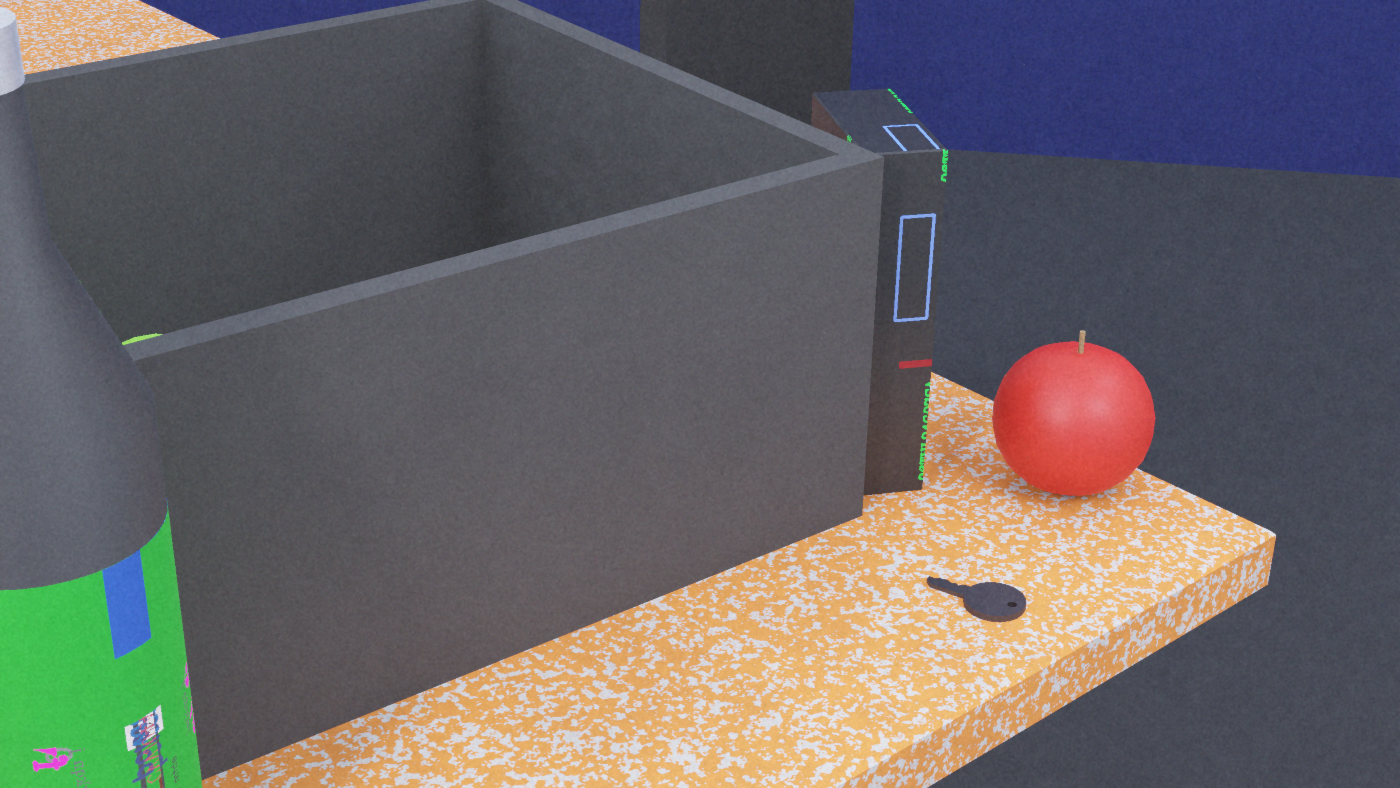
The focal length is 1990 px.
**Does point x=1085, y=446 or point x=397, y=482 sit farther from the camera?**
point x=1085, y=446

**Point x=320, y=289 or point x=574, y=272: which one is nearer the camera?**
point x=574, y=272

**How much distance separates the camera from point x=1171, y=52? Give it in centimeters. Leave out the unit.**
336.4

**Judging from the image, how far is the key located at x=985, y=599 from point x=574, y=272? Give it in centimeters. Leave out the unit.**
22.9

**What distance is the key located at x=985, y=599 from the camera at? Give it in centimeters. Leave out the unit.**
82.7

